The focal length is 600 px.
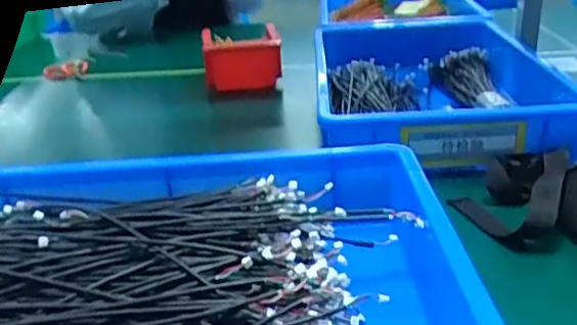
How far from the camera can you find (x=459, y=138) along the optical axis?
0.640 m

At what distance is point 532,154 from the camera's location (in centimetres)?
62.7

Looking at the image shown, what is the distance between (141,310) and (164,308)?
1.4cm

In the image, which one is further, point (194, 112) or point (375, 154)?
point (194, 112)

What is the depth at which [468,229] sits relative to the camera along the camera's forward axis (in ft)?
1.835

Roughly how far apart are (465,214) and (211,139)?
1.882ft

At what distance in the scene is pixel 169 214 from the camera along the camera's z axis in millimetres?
474

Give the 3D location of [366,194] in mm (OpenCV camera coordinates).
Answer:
(72, 29, 549)

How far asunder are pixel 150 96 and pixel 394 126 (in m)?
0.604

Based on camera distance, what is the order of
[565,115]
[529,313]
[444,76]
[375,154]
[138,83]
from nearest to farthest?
[529,313] < [375,154] < [565,115] < [444,76] < [138,83]

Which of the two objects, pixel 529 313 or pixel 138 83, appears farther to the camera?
pixel 138 83

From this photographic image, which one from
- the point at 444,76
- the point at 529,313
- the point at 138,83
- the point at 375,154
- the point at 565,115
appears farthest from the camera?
the point at 138,83

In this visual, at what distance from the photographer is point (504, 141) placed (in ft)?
2.103

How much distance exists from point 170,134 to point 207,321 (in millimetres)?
789

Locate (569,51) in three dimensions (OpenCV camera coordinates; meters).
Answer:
(0.515, -0.204, 1.102)

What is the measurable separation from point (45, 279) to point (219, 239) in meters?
0.121

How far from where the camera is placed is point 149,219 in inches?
18.32

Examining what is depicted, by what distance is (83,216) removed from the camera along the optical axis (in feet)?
1.565

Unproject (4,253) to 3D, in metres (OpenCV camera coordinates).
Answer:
(-0.208, 0.067, 0.441)

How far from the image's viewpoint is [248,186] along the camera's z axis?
508 millimetres

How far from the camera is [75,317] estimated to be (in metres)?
0.377

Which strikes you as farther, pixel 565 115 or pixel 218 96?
pixel 218 96

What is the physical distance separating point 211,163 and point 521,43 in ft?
2.210
